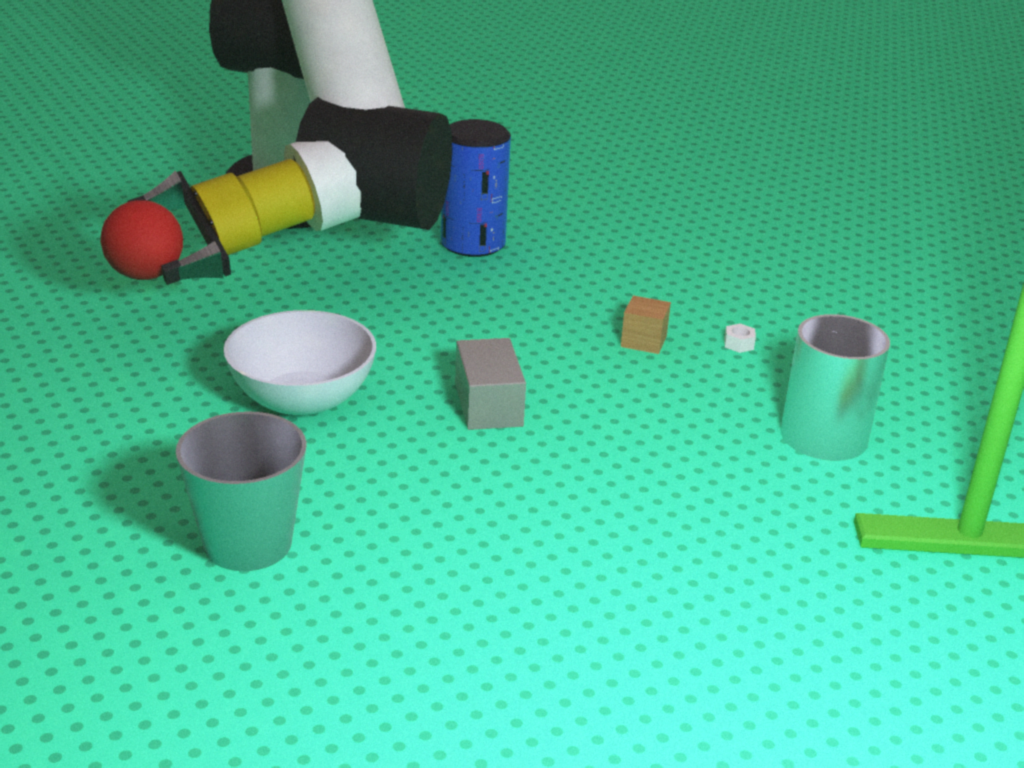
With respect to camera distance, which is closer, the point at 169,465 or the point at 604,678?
the point at 604,678

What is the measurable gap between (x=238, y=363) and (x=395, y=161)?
0.723 feet

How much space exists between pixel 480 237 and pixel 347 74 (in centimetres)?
22.0

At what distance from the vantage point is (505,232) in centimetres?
137.3

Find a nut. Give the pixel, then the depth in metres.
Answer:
[739,338], 1.219 metres

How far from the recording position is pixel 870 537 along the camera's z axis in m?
0.984

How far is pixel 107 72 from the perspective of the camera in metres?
1.772

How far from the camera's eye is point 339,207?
46.93 inches

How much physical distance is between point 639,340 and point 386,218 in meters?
0.248

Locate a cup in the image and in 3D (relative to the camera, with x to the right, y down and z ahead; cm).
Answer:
(248, 508), at (-17.2, 8.1, 89.9)

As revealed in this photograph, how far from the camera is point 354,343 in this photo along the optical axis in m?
1.143

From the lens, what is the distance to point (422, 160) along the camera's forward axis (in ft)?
3.872

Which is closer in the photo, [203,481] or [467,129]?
[203,481]

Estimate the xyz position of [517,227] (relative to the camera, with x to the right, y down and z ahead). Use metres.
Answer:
(0.006, -0.163, 1.428)

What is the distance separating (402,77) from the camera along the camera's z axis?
1807mm

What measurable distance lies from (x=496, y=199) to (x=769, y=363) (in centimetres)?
31.6

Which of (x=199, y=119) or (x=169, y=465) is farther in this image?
(x=199, y=119)

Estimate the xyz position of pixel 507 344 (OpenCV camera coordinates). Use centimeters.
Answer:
(-0.4, -3.3, 113.4)

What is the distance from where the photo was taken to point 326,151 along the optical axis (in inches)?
46.57
